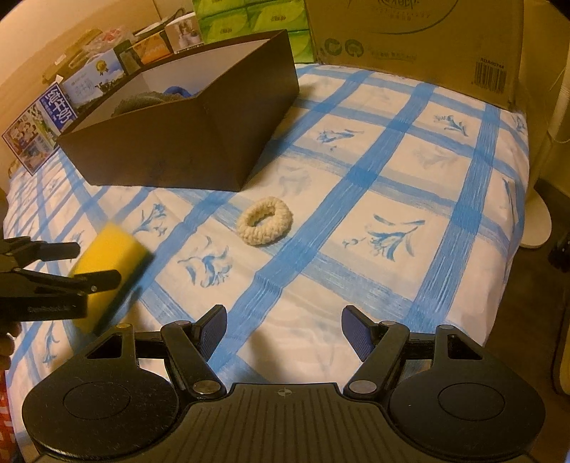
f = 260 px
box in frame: true
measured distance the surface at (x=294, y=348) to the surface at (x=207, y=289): 9 cm
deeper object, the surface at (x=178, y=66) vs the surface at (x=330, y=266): the surface at (x=178, y=66)
